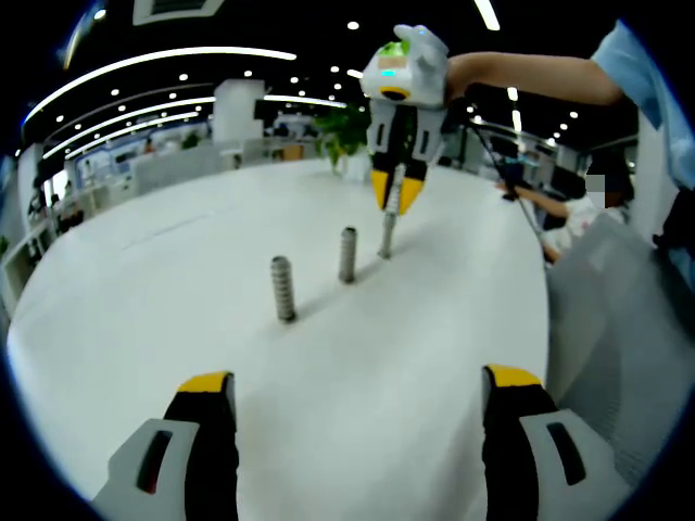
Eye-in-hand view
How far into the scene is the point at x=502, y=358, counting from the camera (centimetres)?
Approximately 15.7 centimetres
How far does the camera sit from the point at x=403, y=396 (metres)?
Approximately 0.133 metres
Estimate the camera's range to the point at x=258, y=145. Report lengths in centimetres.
Approximately 257.8 centimetres
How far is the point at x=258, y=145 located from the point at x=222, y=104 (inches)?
Approximately 97.1 inches
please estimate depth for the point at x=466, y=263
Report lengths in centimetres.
Approximately 29.7 centimetres
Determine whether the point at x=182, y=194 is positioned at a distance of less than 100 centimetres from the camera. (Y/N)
Y
